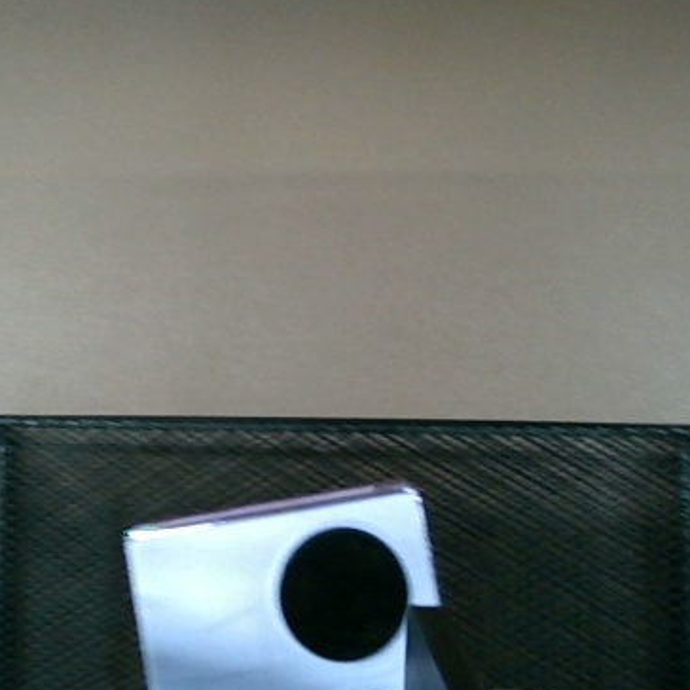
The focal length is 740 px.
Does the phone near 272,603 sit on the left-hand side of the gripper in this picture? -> no
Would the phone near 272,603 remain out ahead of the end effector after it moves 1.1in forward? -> no
